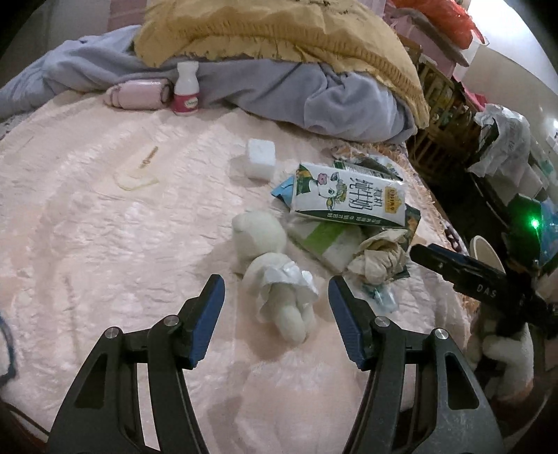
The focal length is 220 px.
If a sensor reports each object's distance from the lens in meters, which reading would be lower, the white cube @ (x=260, y=152) or the white soft toy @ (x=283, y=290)? Format: JSON
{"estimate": "the white soft toy"}
With pixel rows counted downward from the top edge, which has the smaller row number, the white cube @ (x=260, y=152) or the white soft toy? Format: JSON
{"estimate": "the white cube"}
Would a camera move just long enough to touch the white soft toy be too short to touch the white cube @ (x=260, y=152)? Format: JSON
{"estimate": "yes"}
